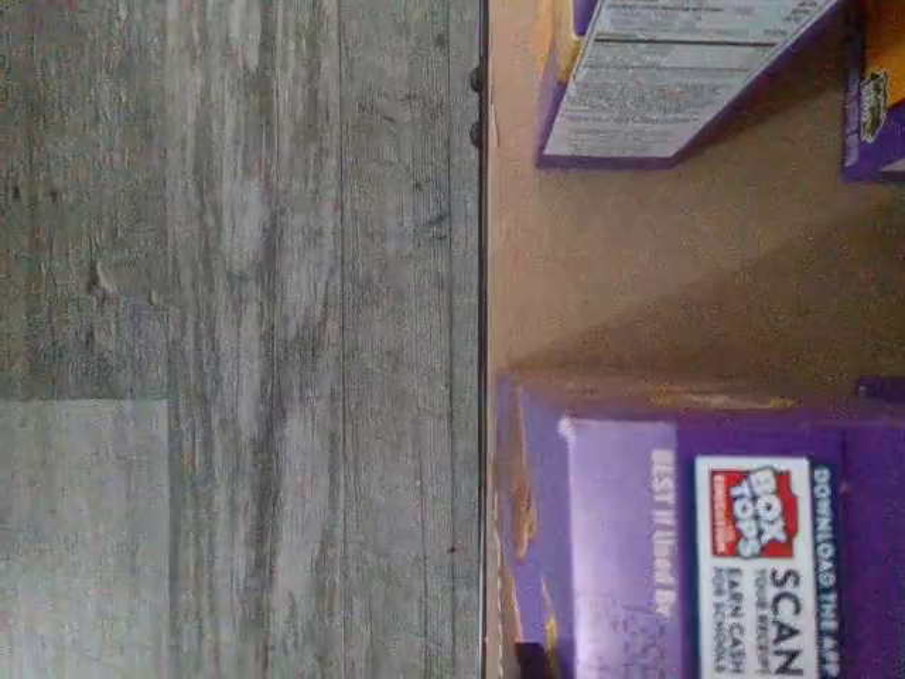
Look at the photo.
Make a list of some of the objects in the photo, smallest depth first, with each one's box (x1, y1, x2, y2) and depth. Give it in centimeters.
1. purple cardboard box: [536, 0, 841, 168], 20.0 cm
2. purple cardboard box: [843, 0, 905, 181], 27.0 cm

